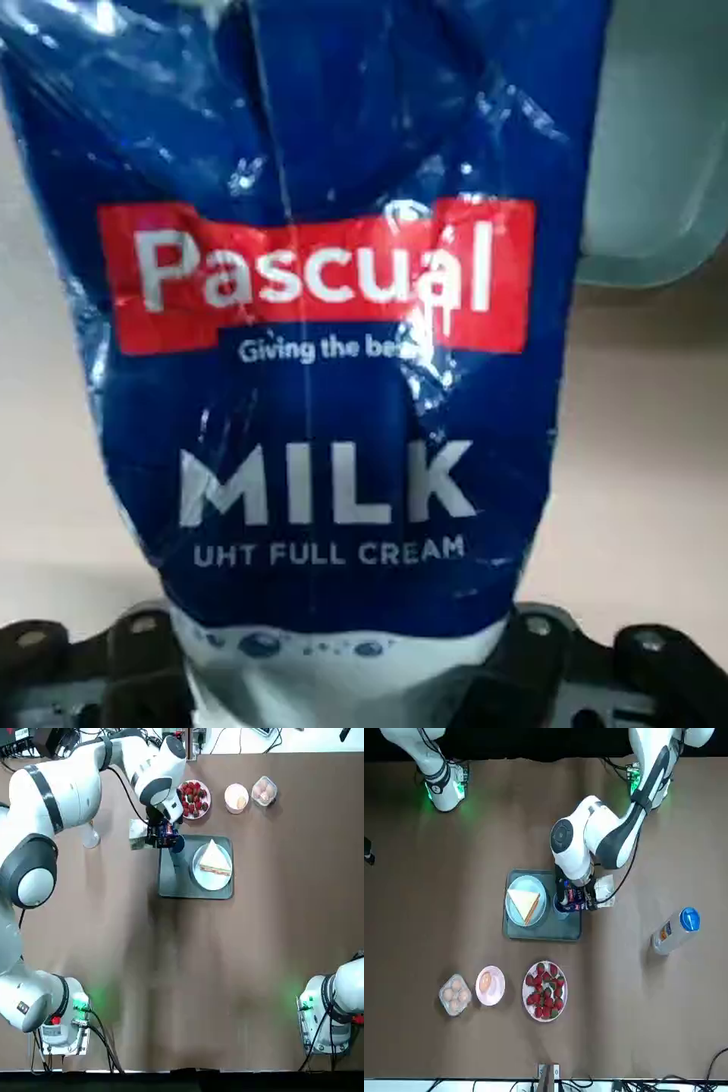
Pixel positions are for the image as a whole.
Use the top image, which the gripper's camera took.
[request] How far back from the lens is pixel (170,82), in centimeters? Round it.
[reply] 6 centimeters.
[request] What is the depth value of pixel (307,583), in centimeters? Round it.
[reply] 8 centimeters.
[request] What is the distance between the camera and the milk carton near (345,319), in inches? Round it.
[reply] 3 inches.
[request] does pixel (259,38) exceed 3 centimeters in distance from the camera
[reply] Yes.
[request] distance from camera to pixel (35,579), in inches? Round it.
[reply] 17 inches.
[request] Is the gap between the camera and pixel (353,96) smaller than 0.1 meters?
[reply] Yes.
